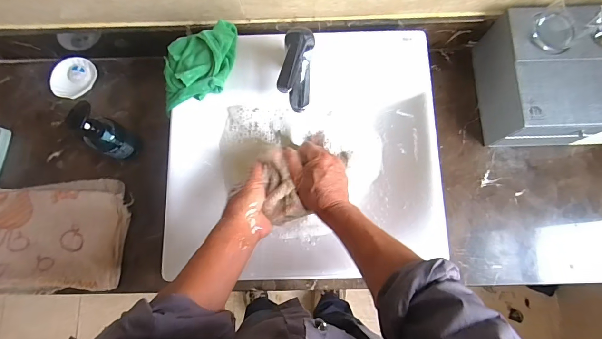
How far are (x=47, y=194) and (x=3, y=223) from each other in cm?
11.5

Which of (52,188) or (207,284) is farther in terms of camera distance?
(52,188)

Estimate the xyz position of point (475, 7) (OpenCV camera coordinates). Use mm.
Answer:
(336, -312, 647)

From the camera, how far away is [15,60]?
2.733 feet

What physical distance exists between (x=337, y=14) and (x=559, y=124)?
453 millimetres

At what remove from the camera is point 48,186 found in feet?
2.354

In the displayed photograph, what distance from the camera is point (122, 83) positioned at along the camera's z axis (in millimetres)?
807

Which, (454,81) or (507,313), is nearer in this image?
(454,81)

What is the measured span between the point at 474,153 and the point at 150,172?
71.0cm

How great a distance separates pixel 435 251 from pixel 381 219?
10.1cm

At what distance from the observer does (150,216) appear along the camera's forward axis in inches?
28.57

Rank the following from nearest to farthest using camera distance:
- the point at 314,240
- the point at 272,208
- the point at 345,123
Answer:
the point at 272,208, the point at 314,240, the point at 345,123

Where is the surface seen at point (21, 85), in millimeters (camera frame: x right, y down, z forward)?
(-688, -207, 827)

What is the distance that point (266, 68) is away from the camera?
622mm

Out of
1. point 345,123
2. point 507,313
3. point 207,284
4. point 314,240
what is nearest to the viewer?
point 207,284

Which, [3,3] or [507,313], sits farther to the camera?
[507,313]

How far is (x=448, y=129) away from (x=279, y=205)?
0.433 metres

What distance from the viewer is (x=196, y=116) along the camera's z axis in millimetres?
637

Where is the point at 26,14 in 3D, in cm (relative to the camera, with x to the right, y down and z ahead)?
(-57.0, -32.2, 69.9)

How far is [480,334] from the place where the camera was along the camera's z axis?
301 mm

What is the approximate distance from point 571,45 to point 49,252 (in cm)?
108.6

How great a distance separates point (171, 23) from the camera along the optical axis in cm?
69.0

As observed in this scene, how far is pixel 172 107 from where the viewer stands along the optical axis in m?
0.619
